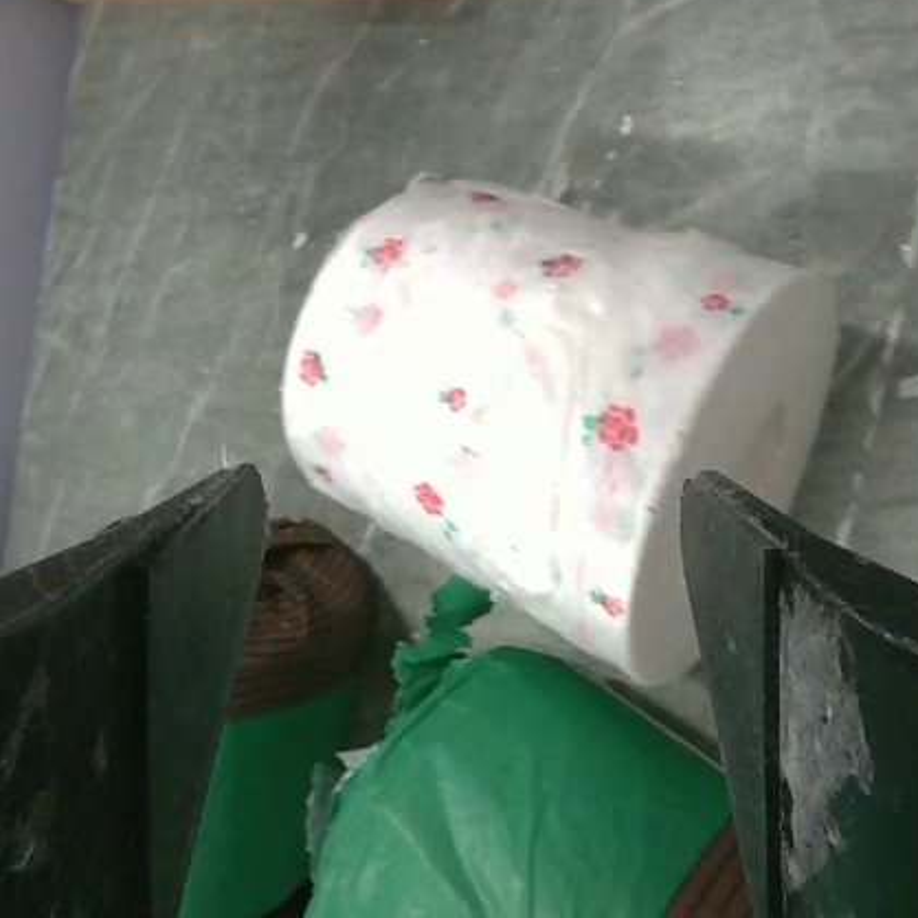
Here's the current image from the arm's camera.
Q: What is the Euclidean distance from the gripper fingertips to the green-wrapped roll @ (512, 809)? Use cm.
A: 10.4 centimetres
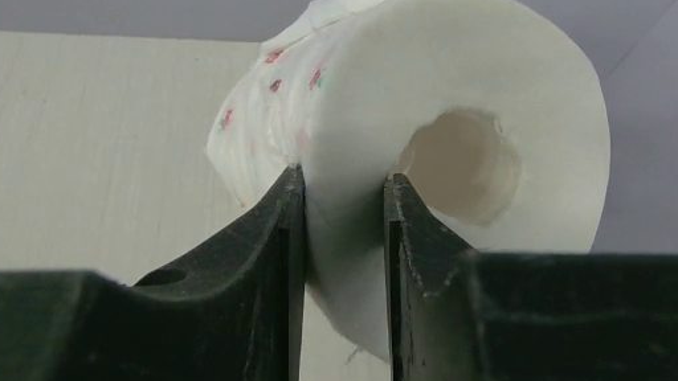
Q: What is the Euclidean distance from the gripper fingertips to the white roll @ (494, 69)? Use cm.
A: 5.0 centimetres
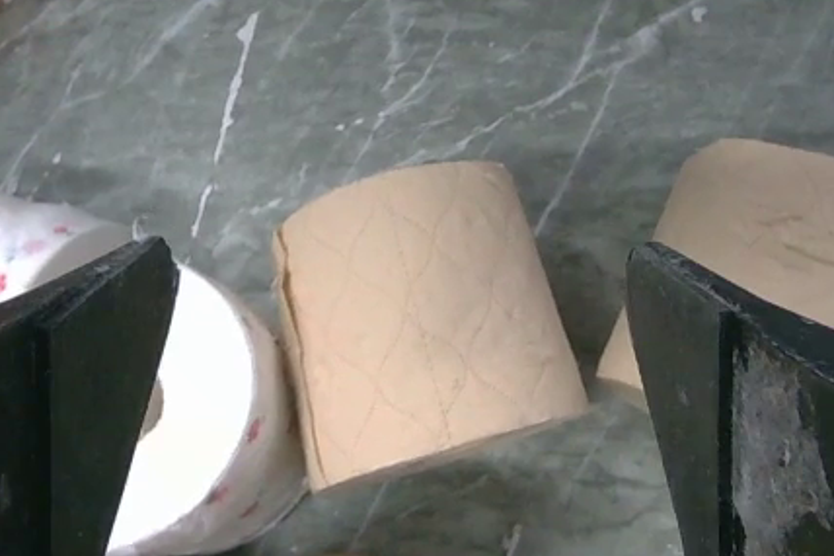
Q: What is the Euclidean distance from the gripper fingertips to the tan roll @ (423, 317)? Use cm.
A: 13.6 centimetres
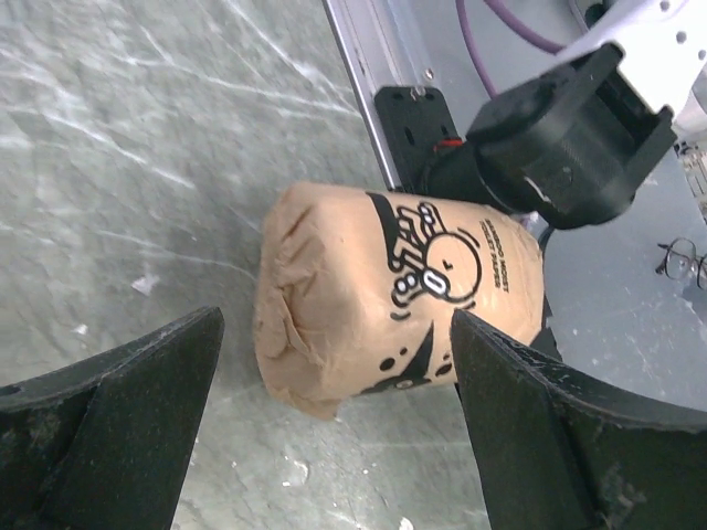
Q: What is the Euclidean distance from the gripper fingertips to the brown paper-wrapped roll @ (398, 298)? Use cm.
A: 4.1 centimetres
